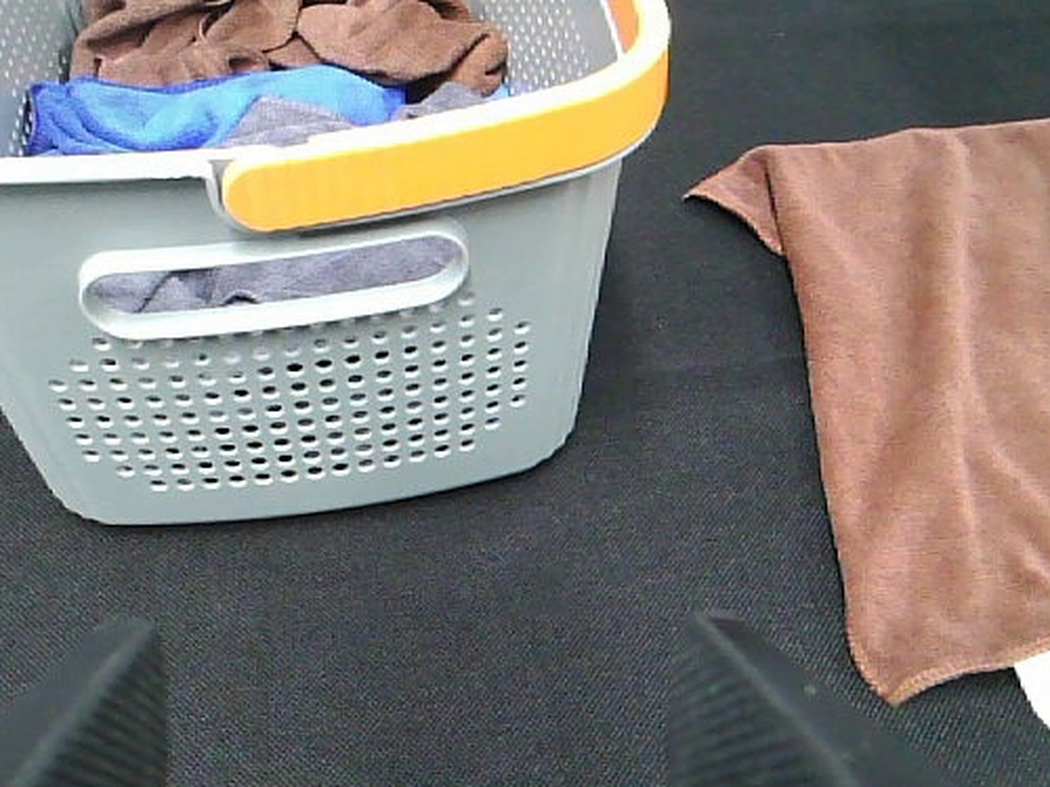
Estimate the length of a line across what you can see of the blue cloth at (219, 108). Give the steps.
Real size: about 18.5 cm
Opposite edges: (32, 119), (404, 99)
Size in the image = sqrt((404 - 32)^2 + (119 - 99)^2) = 373 px
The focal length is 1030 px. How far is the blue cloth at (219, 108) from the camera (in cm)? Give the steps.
Depth = focal length * real size / size in the image = 1030 * 18.5 / 373 = 51.1 cm
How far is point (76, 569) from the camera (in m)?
0.422
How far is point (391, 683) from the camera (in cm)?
38.5
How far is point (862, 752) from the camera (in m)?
0.087
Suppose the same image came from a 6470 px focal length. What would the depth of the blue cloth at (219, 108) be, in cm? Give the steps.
Depth = focal length * real size / size in the image = 6470 * 18.5 / 373 = 320.9 cm
